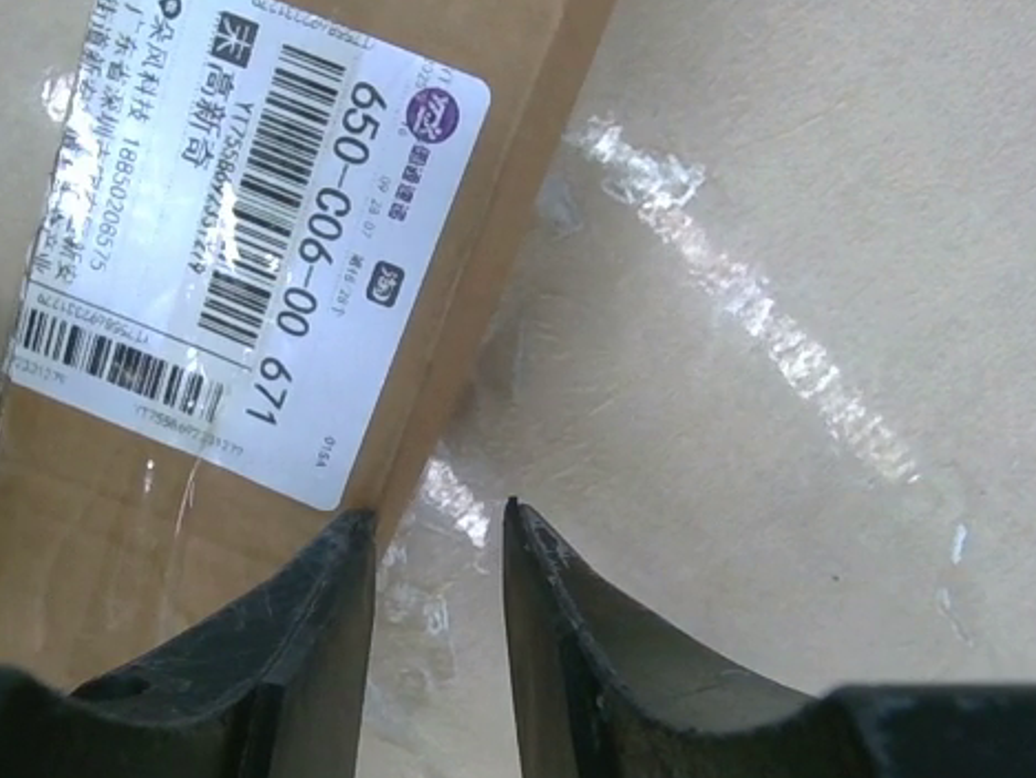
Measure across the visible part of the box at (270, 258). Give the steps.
True size ≈ 7.5 cm
Edges: (47, 203), (488, 312)
Size in the image = √((488 - 47)² + (312 - 203)²) = 454 px
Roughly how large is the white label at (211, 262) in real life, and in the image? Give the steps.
True size ≈ 7.3 cm
Edges: (146, 434), (305, 14)
Size in the image = √((305 - 146)² + (434 - 14)²) = 449 px
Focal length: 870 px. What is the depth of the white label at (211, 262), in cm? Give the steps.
Depth = focal length · true size / size in the image = 870 · 7.3 / 449 = 14.1 cm
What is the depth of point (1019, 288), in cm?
18.6
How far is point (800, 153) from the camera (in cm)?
18.6
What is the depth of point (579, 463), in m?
0.211
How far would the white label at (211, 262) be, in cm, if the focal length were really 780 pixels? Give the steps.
Depth = focal length · true size / size in the image = 780 · 7.3 / 449 = 12.7 cm
